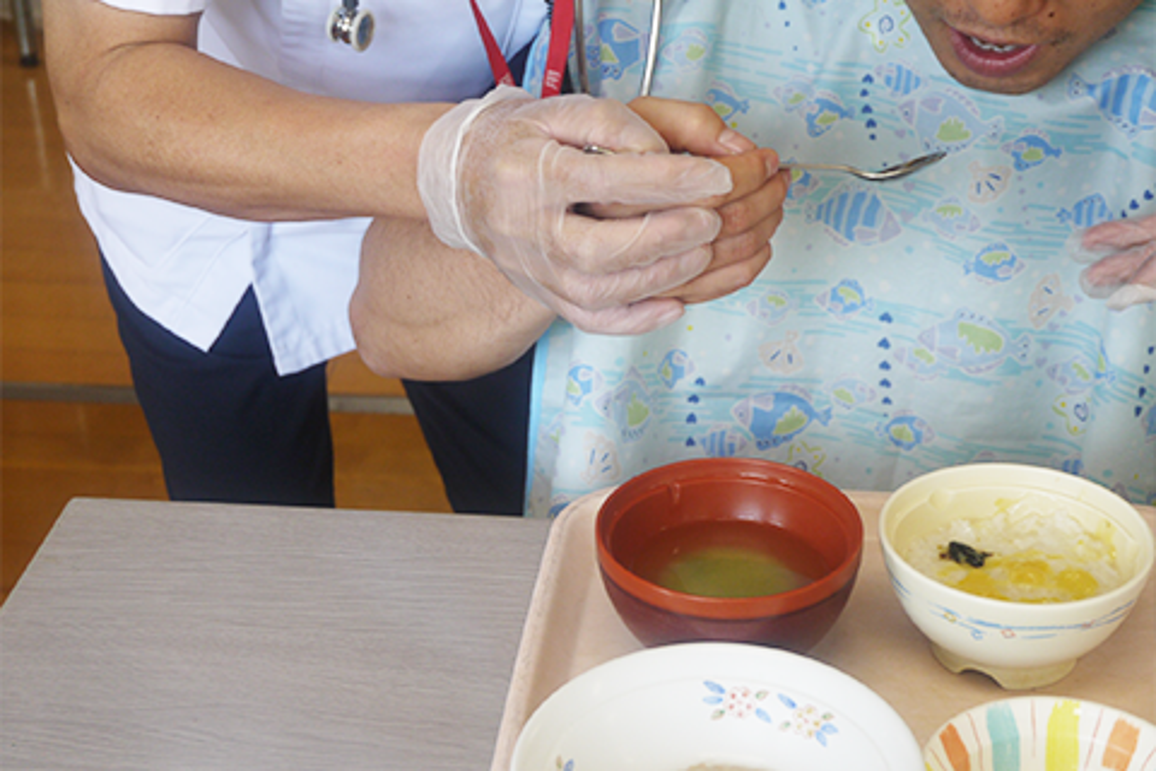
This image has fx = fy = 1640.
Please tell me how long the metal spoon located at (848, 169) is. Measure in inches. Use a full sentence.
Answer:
Lengthwise, the metal spoon located at (848, 169) comes in at around 7.2 in.
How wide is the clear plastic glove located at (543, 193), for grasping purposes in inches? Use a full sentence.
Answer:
The breadth of the clear plastic glove located at (543, 193) is about 3.8 in.
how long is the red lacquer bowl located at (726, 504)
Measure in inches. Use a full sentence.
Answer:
From one end to the other, the red lacquer bowl located at (726, 504) is roughly 4.7 in.
